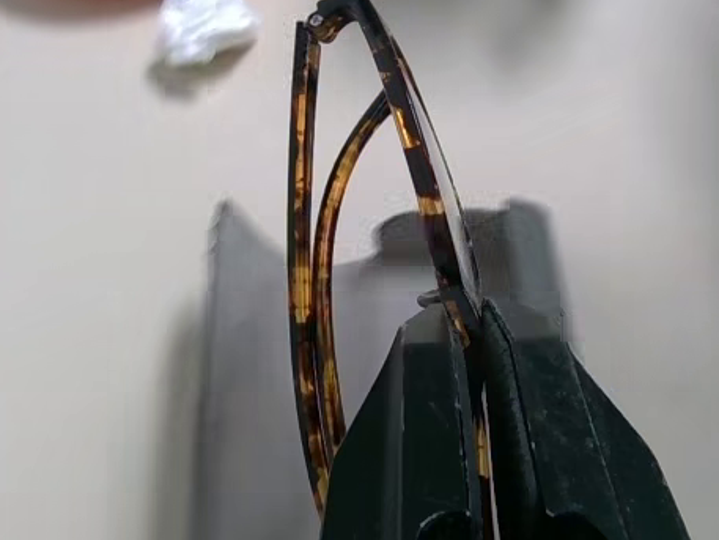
Camera distance of point <205, 487>?
19.1 centimetres.
depth from camera for point <645, 537>
5.6 centimetres.
I'd like to know which is nearer the camera: point <460, 255> or the scrap @ <206, 18>.
Point <460, 255>.
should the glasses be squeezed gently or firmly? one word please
gently
Let me check the distance from the scrap @ <206, 18> to point <578, 59>.
16.4 centimetres.
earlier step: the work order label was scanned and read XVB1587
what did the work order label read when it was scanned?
the work order label read XVB1587.
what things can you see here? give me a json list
["tortoiseshell glasses", "dark gripper fingers", "grey object", "crumpled white scrap", "pale surface"]
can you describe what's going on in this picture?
a dark two-fingered gripper is holding a pair of tortoiseshell glasses by the frame, with the arms folded in. behind them there's a grey object on a pale surface. a crumpled white scrap sits near the top left.
